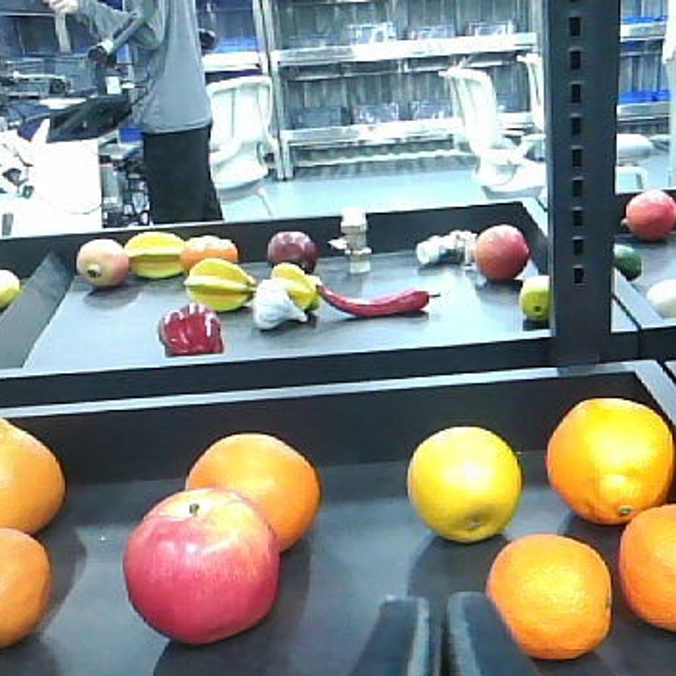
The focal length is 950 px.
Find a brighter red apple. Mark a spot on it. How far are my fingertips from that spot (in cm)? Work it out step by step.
Where the fingertips would meet: pixel (431, 667), depth: about 12.0 cm
Brighter red apple: pixel (202, 556), depth: about 56.8 cm
Forward = object depth - fingertip depth = 56.8 - 12.0 = 44.8 cm
Right of the fingertips: about -13.7 cm
Down from the fingertips: about 4.5 cm
Total distance = sqrt(forward^2 + right^2 + down^2) = sqrt(44.8^2 + (-13.7)^2 + 4.5^2) = 47.1 cm
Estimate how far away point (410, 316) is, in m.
1.255
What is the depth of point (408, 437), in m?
0.840
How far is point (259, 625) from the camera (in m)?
0.622
